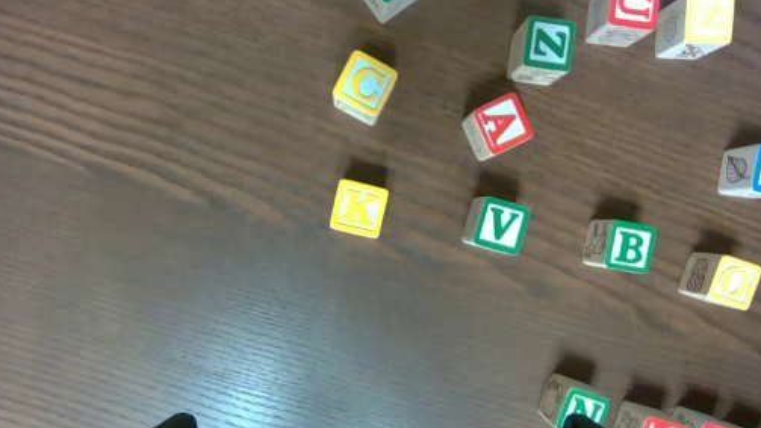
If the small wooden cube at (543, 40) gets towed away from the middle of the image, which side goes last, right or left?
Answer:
left
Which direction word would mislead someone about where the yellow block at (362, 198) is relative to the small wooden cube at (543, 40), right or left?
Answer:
right
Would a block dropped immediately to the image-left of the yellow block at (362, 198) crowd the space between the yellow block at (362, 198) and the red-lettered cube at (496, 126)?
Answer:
no
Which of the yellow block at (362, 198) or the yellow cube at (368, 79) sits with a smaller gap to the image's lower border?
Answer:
the yellow block
